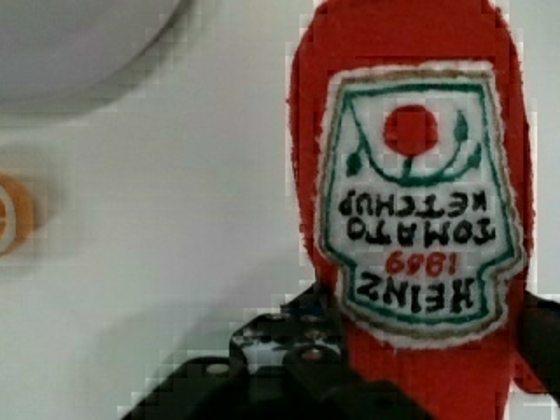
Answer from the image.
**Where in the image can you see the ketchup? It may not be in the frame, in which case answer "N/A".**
column 412, row 202

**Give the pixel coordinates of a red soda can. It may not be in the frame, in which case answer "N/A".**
N/A

